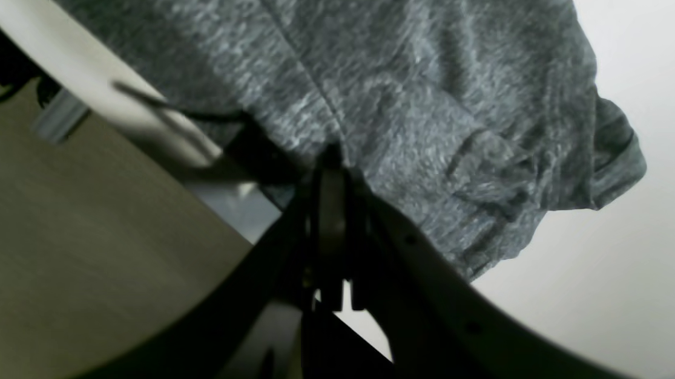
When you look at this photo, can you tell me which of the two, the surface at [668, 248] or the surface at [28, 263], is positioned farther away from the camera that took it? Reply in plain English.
Looks like the surface at [28, 263].
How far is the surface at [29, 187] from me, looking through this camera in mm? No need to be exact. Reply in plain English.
About 819 millimeters.
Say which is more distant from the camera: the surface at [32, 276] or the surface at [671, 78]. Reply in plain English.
The surface at [32, 276], I'd say.
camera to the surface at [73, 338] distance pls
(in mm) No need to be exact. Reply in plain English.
About 1023 millimeters.
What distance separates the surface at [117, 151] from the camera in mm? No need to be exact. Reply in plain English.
About 817 millimeters from the camera.
